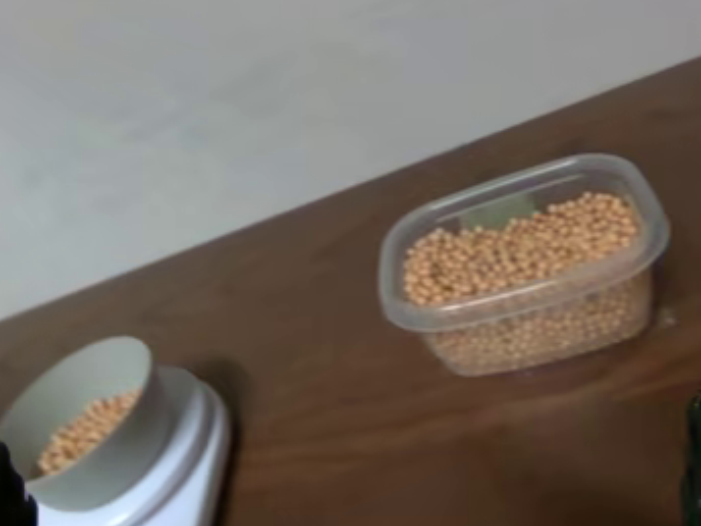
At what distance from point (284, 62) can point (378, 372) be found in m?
0.318

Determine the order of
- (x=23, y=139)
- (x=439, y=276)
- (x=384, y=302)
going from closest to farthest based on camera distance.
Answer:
1. (x=384, y=302)
2. (x=439, y=276)
3. (x=23, y=139)

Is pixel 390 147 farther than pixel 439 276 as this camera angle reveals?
Yes

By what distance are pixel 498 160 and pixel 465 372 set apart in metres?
0.263

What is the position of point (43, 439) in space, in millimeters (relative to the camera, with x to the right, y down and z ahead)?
(-210, 121, 447)

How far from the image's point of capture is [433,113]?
2.089 feet

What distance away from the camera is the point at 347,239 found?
0.608 m

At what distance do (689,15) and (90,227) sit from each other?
0.631 meters

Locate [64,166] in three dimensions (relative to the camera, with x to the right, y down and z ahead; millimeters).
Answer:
(-304, -103, 689)

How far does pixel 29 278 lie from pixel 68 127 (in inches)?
8.56

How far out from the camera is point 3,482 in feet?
0.300

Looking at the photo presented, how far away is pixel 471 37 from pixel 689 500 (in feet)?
1.850

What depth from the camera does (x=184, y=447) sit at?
1.367ft

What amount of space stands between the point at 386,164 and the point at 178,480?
1.250 feet

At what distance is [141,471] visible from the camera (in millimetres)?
405

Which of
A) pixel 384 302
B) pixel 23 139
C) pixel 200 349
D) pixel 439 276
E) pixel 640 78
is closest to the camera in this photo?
pixel 384 302

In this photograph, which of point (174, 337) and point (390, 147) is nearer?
point (174, 337)

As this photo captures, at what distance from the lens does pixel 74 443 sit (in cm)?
43.9

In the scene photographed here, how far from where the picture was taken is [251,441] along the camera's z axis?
452 mm

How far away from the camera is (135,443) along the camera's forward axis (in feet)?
1.294

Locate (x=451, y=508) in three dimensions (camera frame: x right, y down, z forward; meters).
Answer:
(0.053, 0.128, 0.349)

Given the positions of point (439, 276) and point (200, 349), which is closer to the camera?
point (439, 276)

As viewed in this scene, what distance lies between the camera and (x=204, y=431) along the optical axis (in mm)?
432
